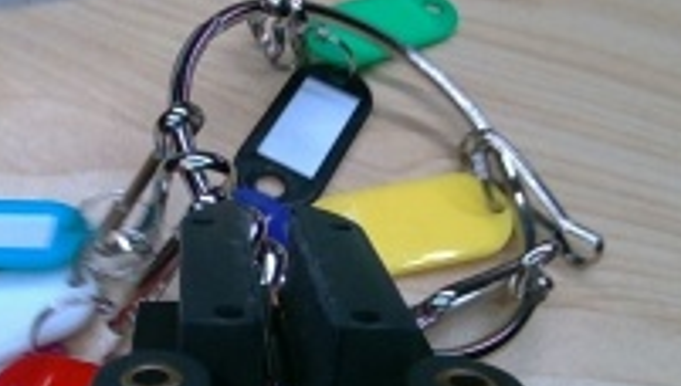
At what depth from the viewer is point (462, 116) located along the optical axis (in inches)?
7.68

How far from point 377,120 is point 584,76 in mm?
61

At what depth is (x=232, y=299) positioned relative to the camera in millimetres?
82

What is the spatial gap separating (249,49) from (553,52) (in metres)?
0.084

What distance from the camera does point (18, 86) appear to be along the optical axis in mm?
173

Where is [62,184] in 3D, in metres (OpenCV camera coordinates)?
(-0.063, -0.002, 0.159)

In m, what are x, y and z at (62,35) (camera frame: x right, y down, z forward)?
(-0.072, -0.041, 0.186)

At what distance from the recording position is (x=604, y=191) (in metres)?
0.189

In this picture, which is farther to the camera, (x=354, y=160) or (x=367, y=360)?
(x=354, y=160)

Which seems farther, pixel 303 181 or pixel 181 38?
pixel 181 38

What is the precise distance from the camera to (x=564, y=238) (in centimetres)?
17.5

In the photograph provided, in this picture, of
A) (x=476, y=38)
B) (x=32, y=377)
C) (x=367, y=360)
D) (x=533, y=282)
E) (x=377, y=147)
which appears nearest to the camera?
(x=367, y=360)

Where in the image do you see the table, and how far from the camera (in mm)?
(675, 38), 229 mm

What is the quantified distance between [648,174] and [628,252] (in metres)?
0.026

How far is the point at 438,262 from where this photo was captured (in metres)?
0.165

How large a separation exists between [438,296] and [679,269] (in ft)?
0.193

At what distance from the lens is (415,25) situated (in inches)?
8.20

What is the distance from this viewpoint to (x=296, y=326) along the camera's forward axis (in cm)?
9.2
